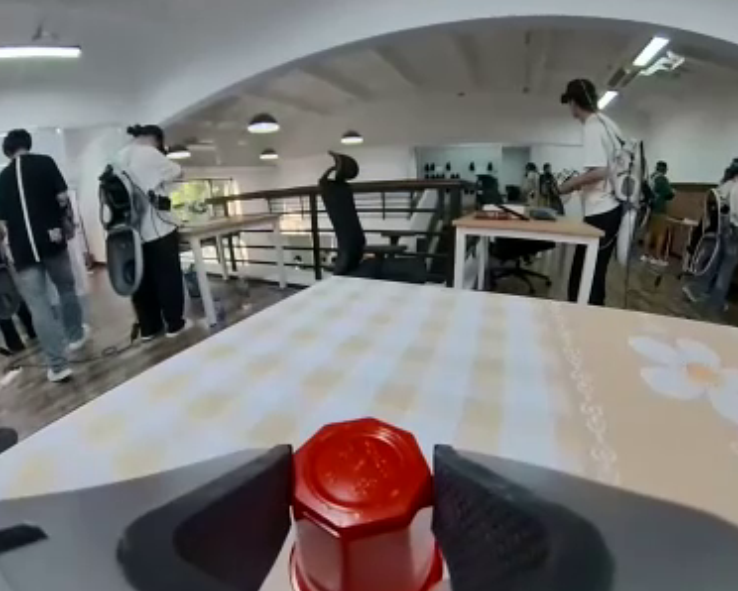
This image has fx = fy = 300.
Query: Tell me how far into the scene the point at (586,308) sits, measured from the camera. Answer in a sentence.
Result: The depth is 39.2 centimeters.
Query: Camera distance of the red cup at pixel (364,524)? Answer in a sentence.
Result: The depth is 7.2 centimeters.
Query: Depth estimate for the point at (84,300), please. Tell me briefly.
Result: 292.4 centimeters, roughly.
